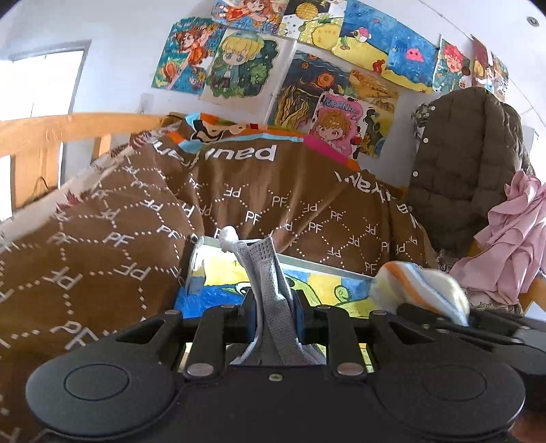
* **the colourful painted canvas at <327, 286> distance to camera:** 17.7 in.
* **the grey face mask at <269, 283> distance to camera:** 4.9 in.
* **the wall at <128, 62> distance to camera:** 32.6 in.
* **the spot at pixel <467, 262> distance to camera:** 21.8 in.
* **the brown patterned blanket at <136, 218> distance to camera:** 12.5 in.
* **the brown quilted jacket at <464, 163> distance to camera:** 26.4 in.
